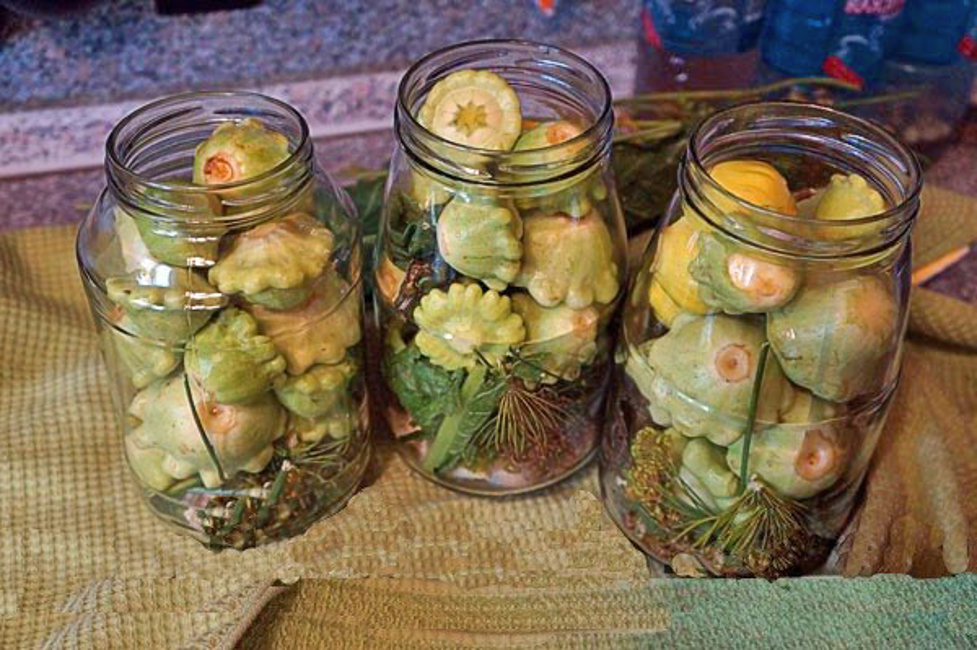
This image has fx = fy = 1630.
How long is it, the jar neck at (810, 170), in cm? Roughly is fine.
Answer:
9 centimetres
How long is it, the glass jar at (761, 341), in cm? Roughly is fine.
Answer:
17 centimetres
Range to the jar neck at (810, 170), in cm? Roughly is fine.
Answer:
61 centimetres
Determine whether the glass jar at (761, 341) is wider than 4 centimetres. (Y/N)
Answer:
Y
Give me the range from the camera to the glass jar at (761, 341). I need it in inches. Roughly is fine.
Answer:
22 inches
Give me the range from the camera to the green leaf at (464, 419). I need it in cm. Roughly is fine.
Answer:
62 centimetres
